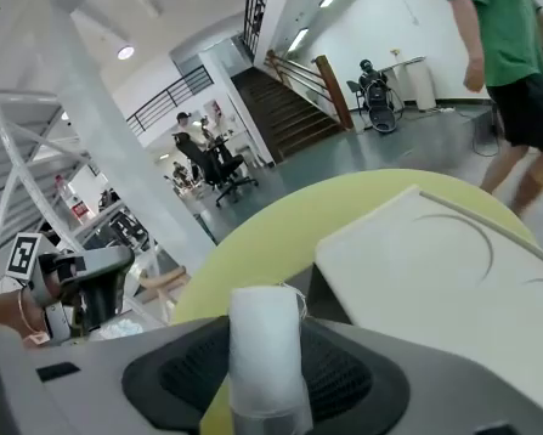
Operator: How big is the depth gap between the point at (312, 78) and the point at (430, 213)?
Robot: 2.86 m
Operator: Along the viewing direction, how far away is the point at (397, 325)?
Robot: 0.09 m
Operator: please estimate depth for the point at (343, 146)
Robot: 2.23 m
Operator: How far apart are the point at (312, 78) and the point at (314, 137) in real space, point to point?
Robot: 1.31 m
Operator: The point at (194, 252) is how far from the camera?
Robot: 1.17 m
Operator: Not the pixel distance, the real one: how far is the point at (397, 325) from the point at (343, 146)?
Robot: 2.52 m
Operator: Where along the depth axis is the point at (314, 137), counting from the camera?
Robot: 2.96 m
Operator: Guess how far the point at (403, 150) is from the lens.
Robot: 1.45 m
